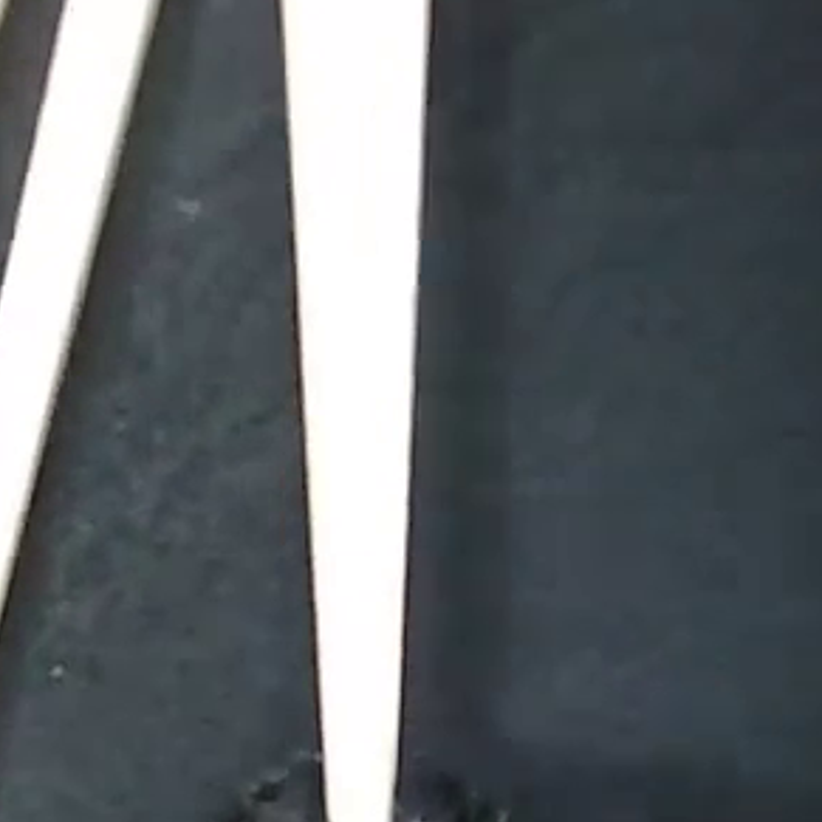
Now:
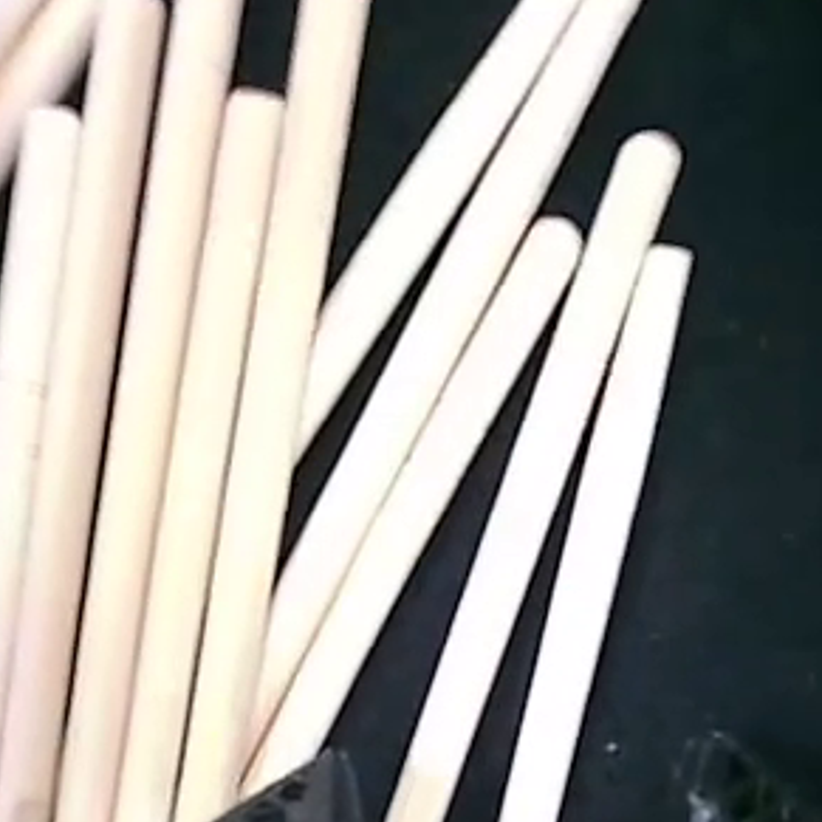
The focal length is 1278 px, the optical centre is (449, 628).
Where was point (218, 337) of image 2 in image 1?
out of view
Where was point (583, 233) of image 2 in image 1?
out of view
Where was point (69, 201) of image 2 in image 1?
out of view
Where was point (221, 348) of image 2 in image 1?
out of view
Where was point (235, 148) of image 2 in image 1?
out of view
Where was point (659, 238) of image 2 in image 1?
out of view
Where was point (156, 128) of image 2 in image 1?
out of view
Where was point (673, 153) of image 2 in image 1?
out of view
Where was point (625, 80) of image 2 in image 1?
out of view
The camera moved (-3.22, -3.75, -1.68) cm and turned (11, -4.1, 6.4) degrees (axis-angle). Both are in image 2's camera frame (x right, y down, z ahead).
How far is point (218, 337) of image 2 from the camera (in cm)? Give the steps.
Same point in image 1: out of view, so can't triangulate
Depth by eye ≈ 12.0 cm
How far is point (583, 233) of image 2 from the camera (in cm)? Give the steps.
Same point in image 1: out of view, so can't triangulate
Depth by eye ≈ 12.5 cm
